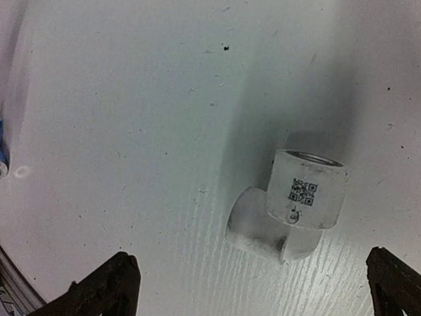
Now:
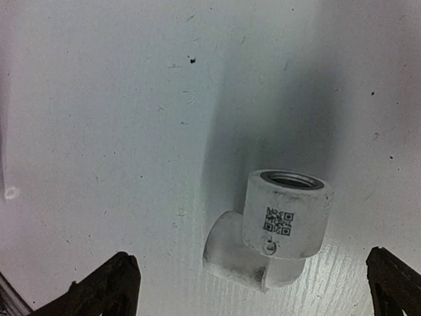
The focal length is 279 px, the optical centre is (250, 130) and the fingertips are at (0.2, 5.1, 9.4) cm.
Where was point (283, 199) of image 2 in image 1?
[309, 171]
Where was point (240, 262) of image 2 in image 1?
[262, 232]
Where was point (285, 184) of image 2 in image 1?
[310, 159]
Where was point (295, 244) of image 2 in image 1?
[316, 214]
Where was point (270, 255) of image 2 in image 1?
[293, 224]
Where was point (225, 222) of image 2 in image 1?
[249, 195]
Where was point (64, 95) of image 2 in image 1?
[92, 73]
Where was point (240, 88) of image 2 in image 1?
[269, 76]
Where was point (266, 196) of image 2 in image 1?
[294, 168]
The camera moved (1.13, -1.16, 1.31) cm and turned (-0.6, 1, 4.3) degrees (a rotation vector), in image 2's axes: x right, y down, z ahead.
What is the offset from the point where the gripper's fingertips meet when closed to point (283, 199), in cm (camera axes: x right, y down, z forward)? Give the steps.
In image 1: (309, 171)
Lens distortion: small
With the camera's turn undone = (309, 171) rotated by (0.6, -1, -4.3) degrees = (307, 164)
Parallax in y = 164 - 199 = -35 px
Pixels from centre = 164 - 130 = 34 px
Depth = (focal length × move down - pixels from centre × move ahead) / parallax = (279 × (-1.16) - 34 × 1.31) / (-35) = (-323.64 - 44.54) / (-35) = -368.18 / (-35) = 10.5 cm
Right of the camera = (x - centre x) × depth / focal length = (283 - 250) × 10.5 / 279 = 1.2 cm
Down from the camera = (y - centre y) × depth / focal length = (199 - 130) × 10.5 / 279 = 2.6 cm
Offset = (right, down, depth) - fingertips = (1.2, 2.6, 10.5) - (0.2, 5.1, 9.4) = (1.0, -2.5, 1.1) cm
Between the fingers? no
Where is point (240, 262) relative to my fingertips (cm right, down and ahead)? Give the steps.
In image 1: (262, 232)
Lens distortion: too large to triangulate
Estimated depth ≈ 11.1 cm
Right of the camera ≈ -0.4 cm
Down from the camera ≈ 5.7 cm
Offset = (right, down, depth) - fingertips = (-0.4, 5.7, 11.1) - (0.2, 5.1, 9.4) = (-0.6, 0.6, 1.7) cm
Between the fingers? maybe
